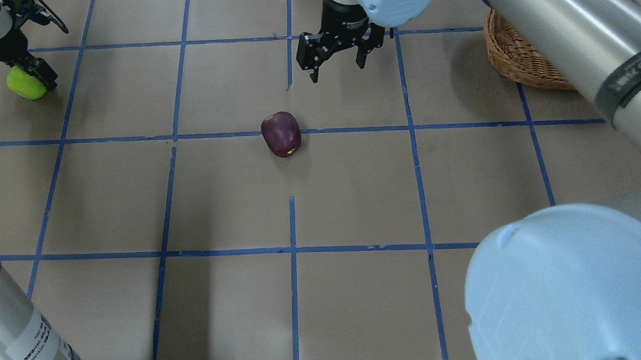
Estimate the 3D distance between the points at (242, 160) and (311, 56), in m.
0.269
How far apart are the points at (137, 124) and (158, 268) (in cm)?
30.5
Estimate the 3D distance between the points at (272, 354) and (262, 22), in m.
0.695
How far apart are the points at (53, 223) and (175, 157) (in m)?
0.263
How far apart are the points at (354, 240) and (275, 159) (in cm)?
22.0
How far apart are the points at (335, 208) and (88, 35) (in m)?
0.707
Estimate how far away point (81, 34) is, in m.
1.022
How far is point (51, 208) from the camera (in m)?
0.841
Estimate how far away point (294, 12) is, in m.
1.007
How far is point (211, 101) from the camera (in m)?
0.925
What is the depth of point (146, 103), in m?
0.938
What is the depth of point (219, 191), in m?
0.838
